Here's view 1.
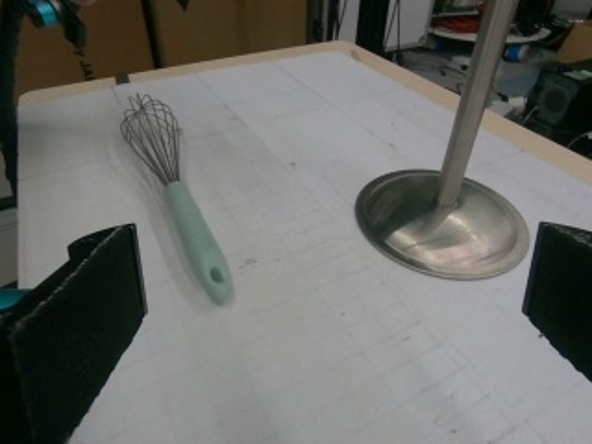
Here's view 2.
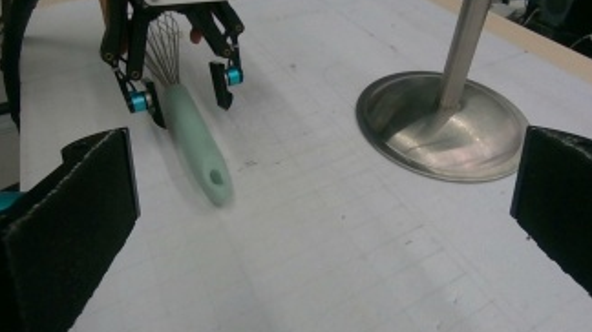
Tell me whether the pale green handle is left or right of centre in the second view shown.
Left.
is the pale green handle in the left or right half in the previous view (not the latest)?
Left.
